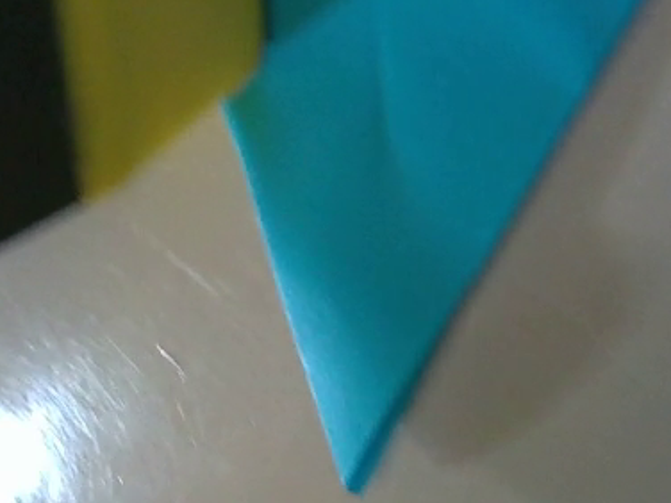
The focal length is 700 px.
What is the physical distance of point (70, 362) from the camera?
0.16m

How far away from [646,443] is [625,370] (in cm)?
1.0

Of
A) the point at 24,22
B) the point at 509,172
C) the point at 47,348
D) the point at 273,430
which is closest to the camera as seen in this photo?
the point at 24,22

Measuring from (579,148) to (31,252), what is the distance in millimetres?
119

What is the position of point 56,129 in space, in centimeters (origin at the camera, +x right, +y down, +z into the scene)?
(-3.1, -1.3, 7.5)

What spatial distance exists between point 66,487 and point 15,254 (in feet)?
0.21

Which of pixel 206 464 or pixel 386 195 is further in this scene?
pixel 206 464

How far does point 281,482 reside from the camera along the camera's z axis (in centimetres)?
12.7

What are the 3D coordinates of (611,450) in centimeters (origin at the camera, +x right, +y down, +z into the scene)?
(3.6, 2.6, 9.3)

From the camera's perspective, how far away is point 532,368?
0.315 feet

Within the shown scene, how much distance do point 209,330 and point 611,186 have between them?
0.07 m

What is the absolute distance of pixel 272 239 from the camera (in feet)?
0.37

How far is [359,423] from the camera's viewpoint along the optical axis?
4.46 inches

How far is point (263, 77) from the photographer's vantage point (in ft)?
0.35

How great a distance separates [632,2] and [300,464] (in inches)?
3.40

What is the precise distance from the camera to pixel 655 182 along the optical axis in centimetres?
8.3

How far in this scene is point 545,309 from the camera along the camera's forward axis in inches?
3.67

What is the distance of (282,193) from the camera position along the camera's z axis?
110 millimetres

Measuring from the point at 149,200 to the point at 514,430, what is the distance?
0.07 m

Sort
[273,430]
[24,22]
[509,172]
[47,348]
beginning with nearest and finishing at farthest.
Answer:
1. [24,22]
2. [509,172]
3. [273,430]
4. [47,348]

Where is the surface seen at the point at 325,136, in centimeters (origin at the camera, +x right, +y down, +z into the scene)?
(-0.2, -1.6, 10.4)

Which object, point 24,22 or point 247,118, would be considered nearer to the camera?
point 24,22

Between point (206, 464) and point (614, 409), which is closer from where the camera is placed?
point (614, 409)
